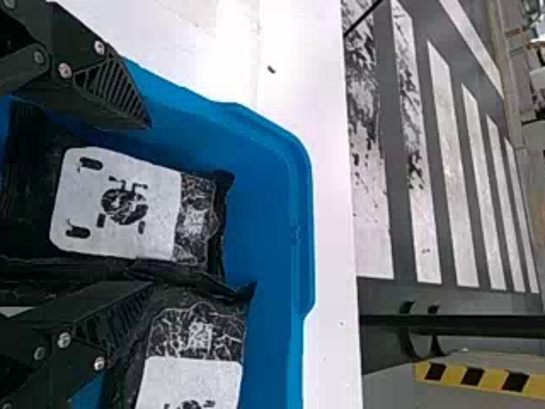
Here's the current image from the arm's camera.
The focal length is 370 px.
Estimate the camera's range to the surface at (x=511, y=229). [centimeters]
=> 452.7
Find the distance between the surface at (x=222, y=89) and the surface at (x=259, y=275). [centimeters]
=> 17.0
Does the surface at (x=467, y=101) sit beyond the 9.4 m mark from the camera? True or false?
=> false
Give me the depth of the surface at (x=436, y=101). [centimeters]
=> 328.6
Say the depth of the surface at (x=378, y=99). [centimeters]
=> 239.4
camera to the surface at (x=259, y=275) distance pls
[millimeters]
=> 251
